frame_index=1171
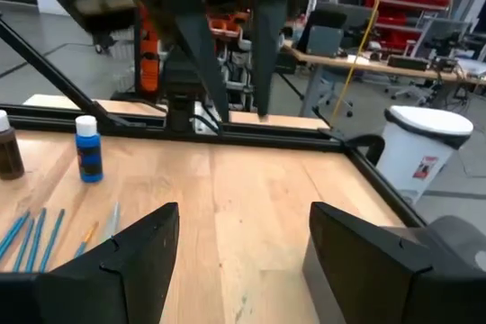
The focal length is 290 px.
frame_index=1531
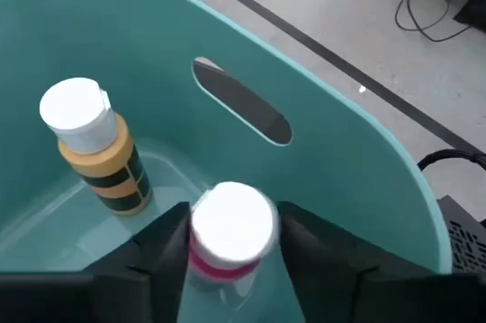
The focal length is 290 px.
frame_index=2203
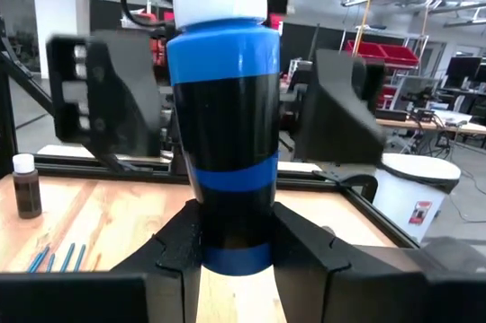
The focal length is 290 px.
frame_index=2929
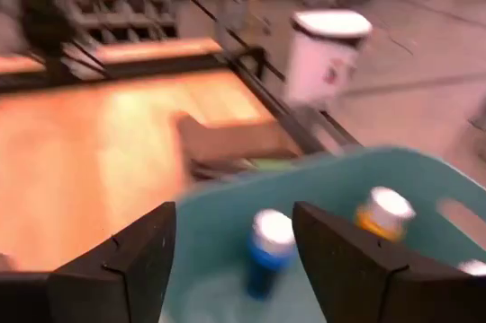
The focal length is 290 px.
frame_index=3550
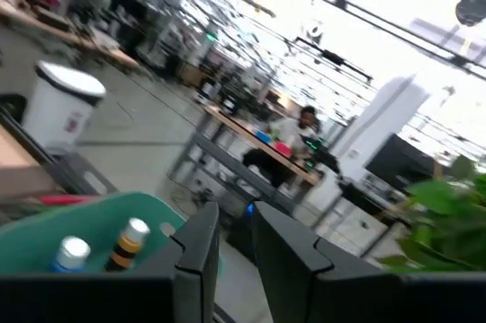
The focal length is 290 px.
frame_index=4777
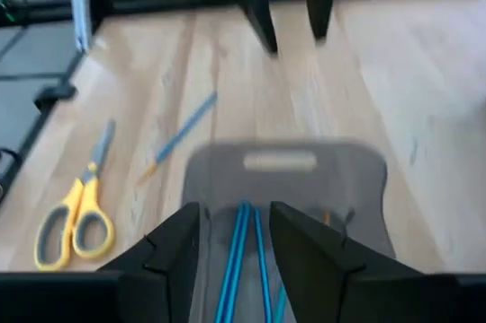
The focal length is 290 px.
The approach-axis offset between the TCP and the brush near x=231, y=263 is 10.4 cm.
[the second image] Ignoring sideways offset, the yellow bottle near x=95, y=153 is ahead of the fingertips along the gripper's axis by 2.9 cm.
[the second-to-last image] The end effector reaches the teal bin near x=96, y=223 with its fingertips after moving 16.2 cm to the left, 16.3 cm down and 25.0 cm forward.
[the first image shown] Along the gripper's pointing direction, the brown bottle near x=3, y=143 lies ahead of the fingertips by 28.5 cm.
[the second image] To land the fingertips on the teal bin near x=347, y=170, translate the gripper 3.9 cm to the right, 1.8 cm up and 0.2 cm back.
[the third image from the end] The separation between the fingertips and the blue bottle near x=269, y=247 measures 13.0 cm.
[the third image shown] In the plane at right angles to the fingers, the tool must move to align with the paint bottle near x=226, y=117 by 0.5 cm to the left and 3.9 cm up.
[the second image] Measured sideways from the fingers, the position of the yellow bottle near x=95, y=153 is 6.0 cm to the left.
